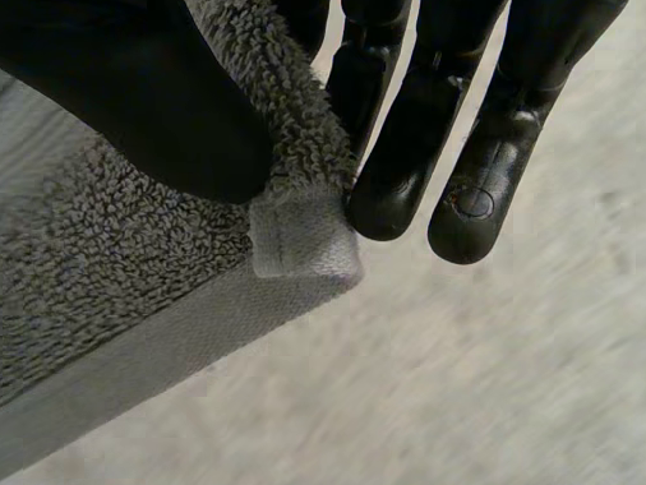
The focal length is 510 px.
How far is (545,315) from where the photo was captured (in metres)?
0.593

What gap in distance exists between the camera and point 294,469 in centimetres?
53.6

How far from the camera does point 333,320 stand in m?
0.558

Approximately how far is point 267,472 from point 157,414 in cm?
13.3

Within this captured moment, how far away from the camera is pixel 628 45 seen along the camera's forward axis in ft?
2.067

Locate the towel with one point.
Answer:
[295,235]

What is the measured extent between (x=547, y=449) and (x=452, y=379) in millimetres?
140

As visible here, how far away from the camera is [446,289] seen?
578 mm

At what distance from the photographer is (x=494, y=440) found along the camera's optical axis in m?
0.572

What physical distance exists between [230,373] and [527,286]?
0.354m

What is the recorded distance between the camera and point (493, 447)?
1.874ft

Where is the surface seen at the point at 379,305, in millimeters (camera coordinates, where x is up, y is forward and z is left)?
(-71, 566, -63)

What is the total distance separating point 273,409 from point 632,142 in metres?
0.532

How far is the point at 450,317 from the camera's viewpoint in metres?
0.576

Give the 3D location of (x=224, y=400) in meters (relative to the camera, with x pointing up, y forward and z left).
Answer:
(-0.169, 0.533, 0.106)
